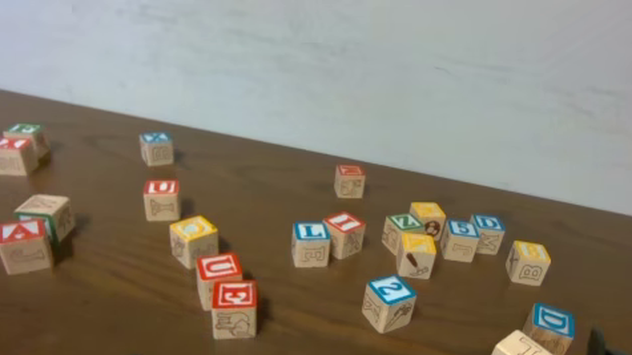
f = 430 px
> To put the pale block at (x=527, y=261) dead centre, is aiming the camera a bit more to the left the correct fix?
No
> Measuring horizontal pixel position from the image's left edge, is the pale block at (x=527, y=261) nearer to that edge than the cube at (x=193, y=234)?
No
